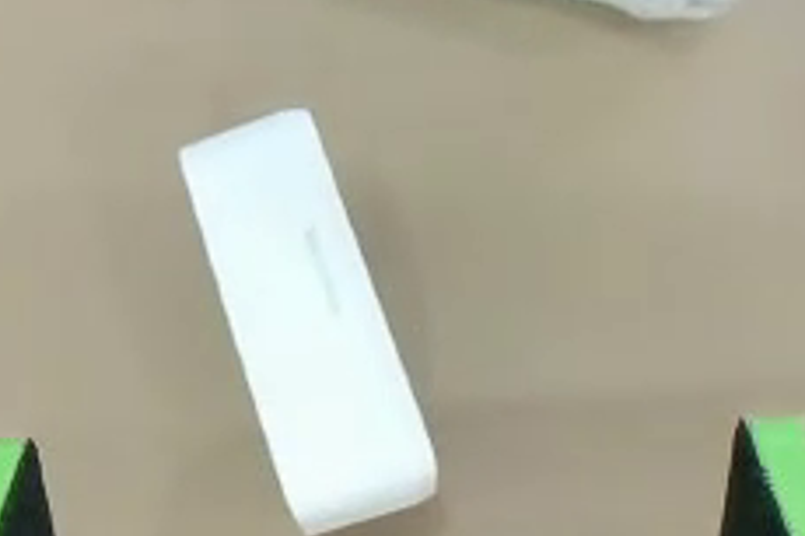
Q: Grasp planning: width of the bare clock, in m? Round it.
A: around 0.05 m
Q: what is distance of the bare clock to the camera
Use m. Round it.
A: around 0.40 m
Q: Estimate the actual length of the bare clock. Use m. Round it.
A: around 0.14 m
